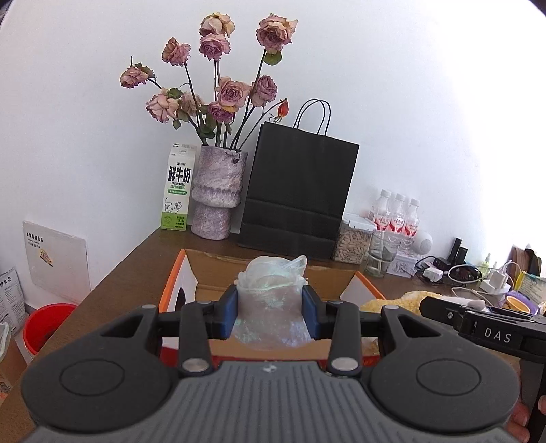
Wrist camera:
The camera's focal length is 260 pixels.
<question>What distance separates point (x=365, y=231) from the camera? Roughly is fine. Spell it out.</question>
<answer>Sixty-seven centimetres.</answer>
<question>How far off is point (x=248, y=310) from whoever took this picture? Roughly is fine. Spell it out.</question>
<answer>Thirteen centimetres.</answer>
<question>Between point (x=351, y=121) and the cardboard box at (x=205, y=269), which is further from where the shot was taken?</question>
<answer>Point (x=351, y=121).</answer>
